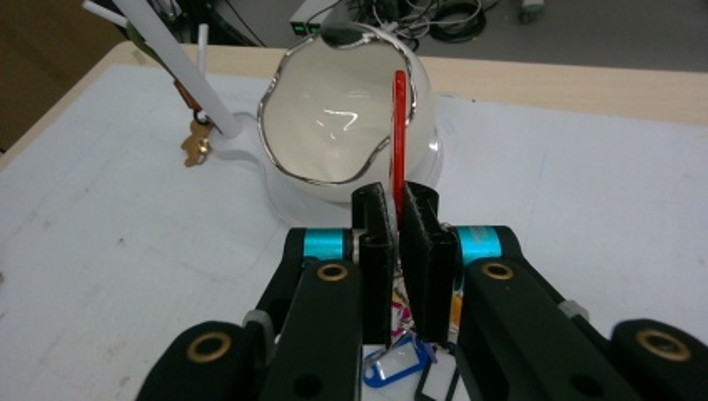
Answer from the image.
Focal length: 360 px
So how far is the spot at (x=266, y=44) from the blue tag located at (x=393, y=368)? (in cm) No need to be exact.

174 centimeters or so.

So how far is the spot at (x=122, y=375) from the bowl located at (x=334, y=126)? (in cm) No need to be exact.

27 centimeters or so.

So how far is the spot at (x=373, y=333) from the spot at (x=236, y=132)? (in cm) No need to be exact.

35 centimeters or so.

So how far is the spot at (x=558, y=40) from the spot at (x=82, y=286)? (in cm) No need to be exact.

145 centimeters or so.

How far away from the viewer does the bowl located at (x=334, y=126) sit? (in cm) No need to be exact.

Maybe 32 centimeters.

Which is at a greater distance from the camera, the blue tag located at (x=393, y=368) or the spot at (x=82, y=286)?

That would be the spot at (x=82, y=286).

